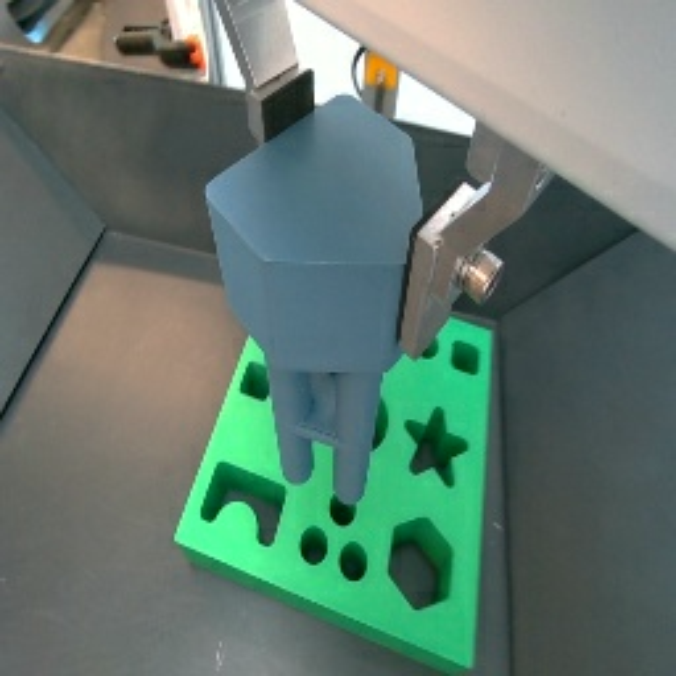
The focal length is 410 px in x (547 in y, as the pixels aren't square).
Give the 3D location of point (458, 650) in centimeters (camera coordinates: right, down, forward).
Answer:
(9.0, 16.6, 28.9)

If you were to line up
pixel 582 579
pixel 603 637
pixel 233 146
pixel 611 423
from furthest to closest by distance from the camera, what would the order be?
pixel 233 146, pixel 611 423, pixel 582 579, pixel 603 637

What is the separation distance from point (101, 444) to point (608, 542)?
17.47 inches

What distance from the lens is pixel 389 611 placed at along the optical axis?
0.980 ft

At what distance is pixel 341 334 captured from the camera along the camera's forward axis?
14.0 cm

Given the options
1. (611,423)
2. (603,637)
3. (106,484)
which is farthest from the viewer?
(106,484)

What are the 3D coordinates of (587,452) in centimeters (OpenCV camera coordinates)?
(21.8, 7.3, 34.6)

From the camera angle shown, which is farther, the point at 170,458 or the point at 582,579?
the point at 170,458

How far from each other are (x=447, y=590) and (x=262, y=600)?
151 millimetres

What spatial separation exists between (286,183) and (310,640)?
11.67 inches

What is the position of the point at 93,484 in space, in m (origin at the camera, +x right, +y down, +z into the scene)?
(-0.220, 0.103, 0.380)

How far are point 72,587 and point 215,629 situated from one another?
0.409ft

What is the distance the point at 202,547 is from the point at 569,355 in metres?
0.355

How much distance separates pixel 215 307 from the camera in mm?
475

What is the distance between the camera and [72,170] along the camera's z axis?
48.6 cm

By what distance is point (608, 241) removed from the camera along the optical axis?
0.404 meters

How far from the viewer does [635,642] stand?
0.906 ft

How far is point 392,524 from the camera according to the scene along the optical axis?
12.85 inches

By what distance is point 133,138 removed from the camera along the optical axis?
449 mm

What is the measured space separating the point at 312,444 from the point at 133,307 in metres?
0.260

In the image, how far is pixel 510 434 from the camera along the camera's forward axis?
41.0cm

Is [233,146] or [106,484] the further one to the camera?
[233,146]

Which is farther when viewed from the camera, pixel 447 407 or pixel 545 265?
pixel 545 265
